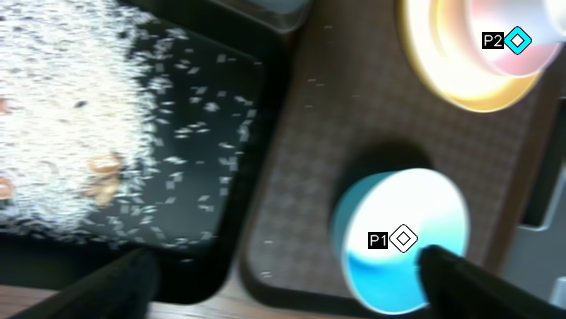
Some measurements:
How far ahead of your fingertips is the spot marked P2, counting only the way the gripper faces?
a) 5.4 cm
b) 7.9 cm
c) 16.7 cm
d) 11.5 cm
c
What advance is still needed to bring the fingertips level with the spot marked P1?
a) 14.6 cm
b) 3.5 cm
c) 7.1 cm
a
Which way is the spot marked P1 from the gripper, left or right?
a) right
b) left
a
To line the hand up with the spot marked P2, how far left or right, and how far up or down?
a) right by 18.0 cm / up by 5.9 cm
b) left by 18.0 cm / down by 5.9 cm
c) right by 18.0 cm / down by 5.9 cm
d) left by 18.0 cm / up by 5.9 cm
a
